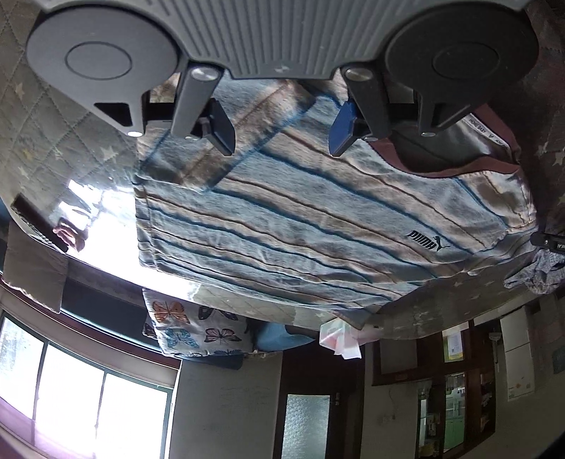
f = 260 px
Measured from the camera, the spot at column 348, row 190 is 0.225m away.
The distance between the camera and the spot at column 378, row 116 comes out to 0.078m.
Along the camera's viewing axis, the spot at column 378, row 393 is 1.988m out.
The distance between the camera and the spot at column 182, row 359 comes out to 1.602m.
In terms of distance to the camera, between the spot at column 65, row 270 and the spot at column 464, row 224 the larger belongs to the spot at column 65, row 270.
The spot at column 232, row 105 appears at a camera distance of 0.167m.
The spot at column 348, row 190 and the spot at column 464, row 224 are 0.148m apart.
